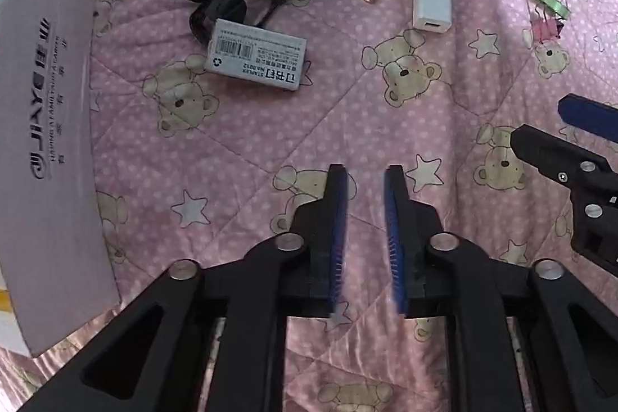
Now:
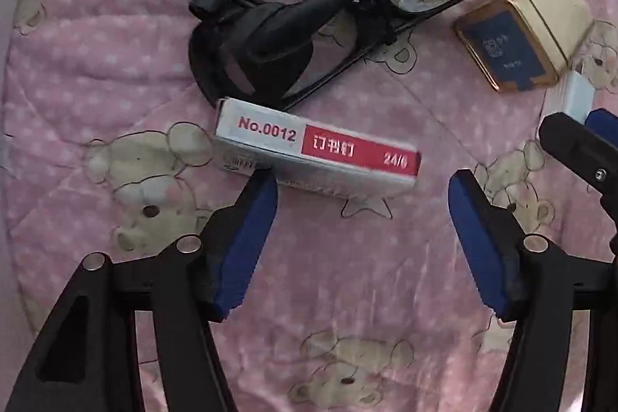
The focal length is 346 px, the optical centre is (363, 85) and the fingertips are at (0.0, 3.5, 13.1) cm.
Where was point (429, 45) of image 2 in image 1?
out of view
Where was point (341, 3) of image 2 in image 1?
out of view
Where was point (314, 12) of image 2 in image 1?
out of view
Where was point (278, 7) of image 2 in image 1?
out of view
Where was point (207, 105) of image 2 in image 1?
[203, 46]
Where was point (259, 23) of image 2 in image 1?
[219, 2]
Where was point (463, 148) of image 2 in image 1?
[350, 38]
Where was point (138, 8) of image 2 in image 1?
[163, 9]
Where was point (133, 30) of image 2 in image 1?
[162, 18]
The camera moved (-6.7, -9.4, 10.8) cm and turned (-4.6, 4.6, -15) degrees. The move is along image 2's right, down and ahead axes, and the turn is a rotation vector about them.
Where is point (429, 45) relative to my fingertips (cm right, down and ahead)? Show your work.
Same point in image 1: out of view, so can't triangulate
Depth: about 16.4 cm
Right of the camera = (x - centre x) * depth / focal length = (429 - 363) * 16.4 / 346 = 3.1 cm
Down from the camera = (y - centre y) * depth / focal length = (45 - 85) * 16.4 / 346 = -1.9 cm
From the fingertips = (right, down, depth) - fingertips = (3.1, -1.9, 16.4) - (0.0, 3.5, 13.1) = (3.1, -5.4, 3.3) cm
Would the fingertips close on that exact spot? no
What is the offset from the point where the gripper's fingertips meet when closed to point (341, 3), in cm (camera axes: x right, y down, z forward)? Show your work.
Same point in image 1: out of view, so can't triangulate
Depth: about 12.4 cm
Right of the camera = (x - centre x) * depth / focal length = (341 - 363) * 12.4 / 346 = -0.8 cm
Down from the camera = (y - centre y) * depth / focal length = (3 - 85) * 12.4 / 346 = -2.9 cm
From the fingertips = (right, down, depth) - fingertips = (-0.8, -2.9, 12.4) - (0.0, 3.5, 13.1) = (-0.8, -6.4, -0.7) cm
Would the fingertips close on that exact spot? no
